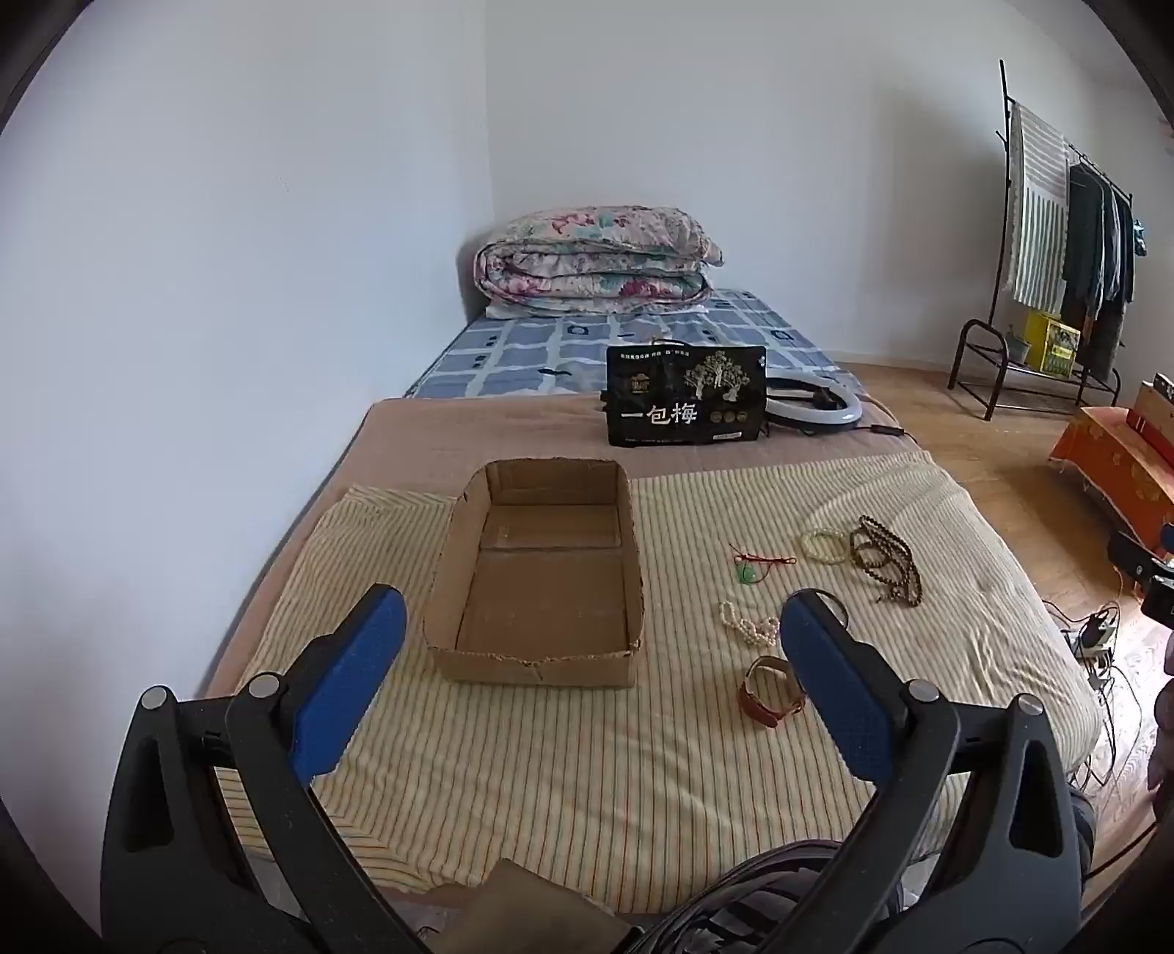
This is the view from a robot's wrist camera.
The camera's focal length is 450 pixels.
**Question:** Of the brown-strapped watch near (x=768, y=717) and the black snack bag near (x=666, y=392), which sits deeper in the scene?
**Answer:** The black snack bag is the more distant one.

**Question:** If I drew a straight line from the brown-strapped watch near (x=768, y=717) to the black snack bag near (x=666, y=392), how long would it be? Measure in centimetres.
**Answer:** Roughly 45.2 centimetres in a straight line.

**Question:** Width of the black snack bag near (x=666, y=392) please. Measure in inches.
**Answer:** Somewhere near 5.7 inches.

